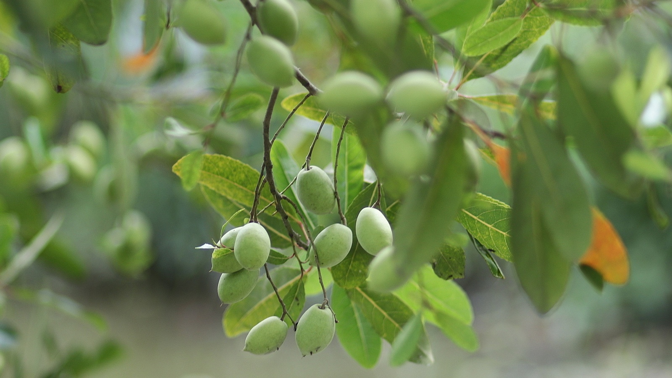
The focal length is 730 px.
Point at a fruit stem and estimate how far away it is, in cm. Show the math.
Pixel: (335, 175)
Edge pixels: (341, 222), (346, 118)
Size in the image = √((346 - 341)² + (222 - 118)²) = 104 px
Actual size ≈ 6.8 cm
Depth = focal length · actual size / size in the image = 730 · 6.8 / 104 = 47.7 cm
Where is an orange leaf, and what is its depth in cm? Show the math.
Pixel: (607, 251)
Edge pixels: (593, 207), (617, 284)
Size in the image = √((617 - 593)² + (284 - 207)²) = 81 px
Actual size ≈ 4.6 cm
Depth = focal length · actual size / size in the image = 730 · 4.6 / 81 = 41.5 cm
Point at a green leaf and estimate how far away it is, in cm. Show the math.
Pixel: (431, 203)
Edge pixels: (403, 276), (462, 126)
Size in the image = √((462 - 403)² + (276 - 126)²) = 161 px
Actual size ≈ 7.0 cm
Depth = focal length · actual size / size in the image = 730 · 7.0 / 161 = 31.7 cm
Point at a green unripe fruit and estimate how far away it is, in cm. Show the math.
Pixel: (350, 93)
Edge pixels: (318, 98), (381, 90)
Size in the image = √((381 - 318)² + (98 - 90)²) = 64 px
Actual size ≈ 2.8 cm
Depth = focal length · actual size / size in the image = 730 · 2.8 / 64 = 31.9 cm
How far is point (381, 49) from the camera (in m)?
0.327
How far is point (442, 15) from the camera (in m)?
0.367
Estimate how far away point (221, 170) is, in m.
0.564
